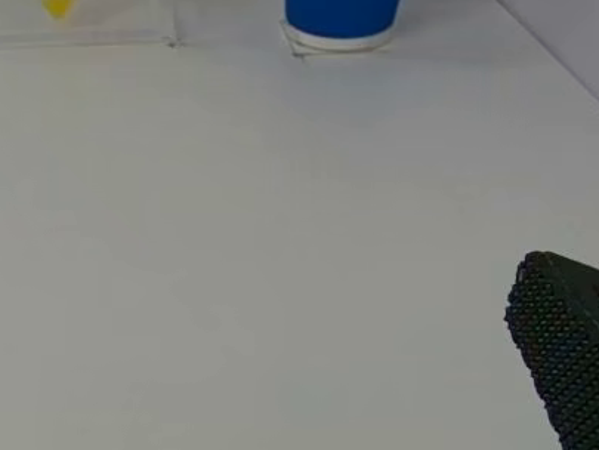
The depth of point [425, 372] is 33.5 cm.
Point [212, 172] is at a depth of 43.4 cm.
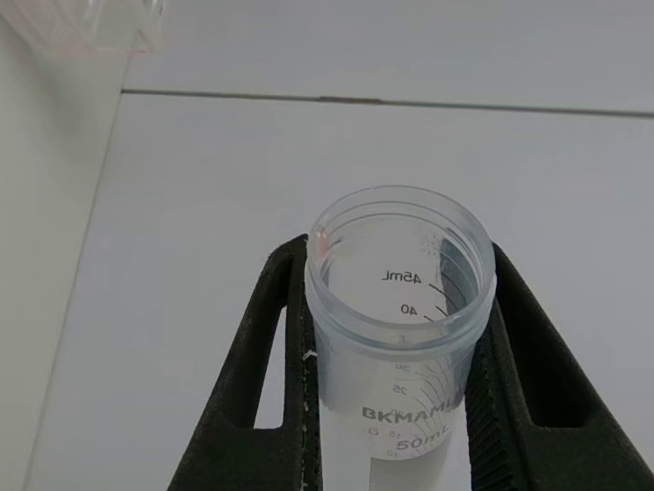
The depth of point [633, 91] is 39.0 cm.
Point [70, 403] is at a depth of 35.8 cm.
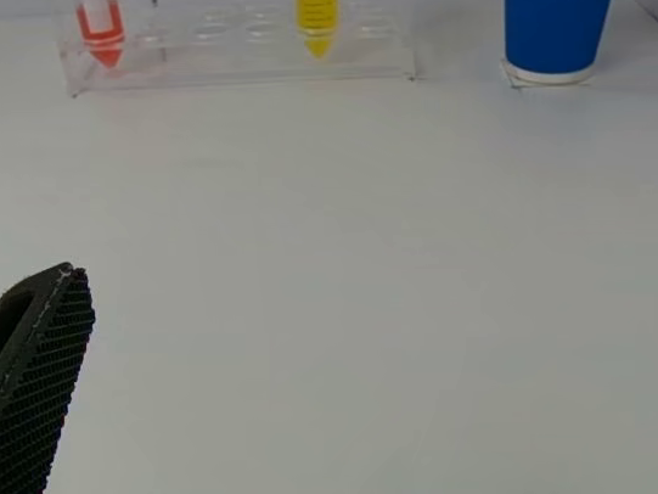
The depth of point [86, 46] is 54.0 cm.
Point [377, 299] is at a depth of 35.1 cm.
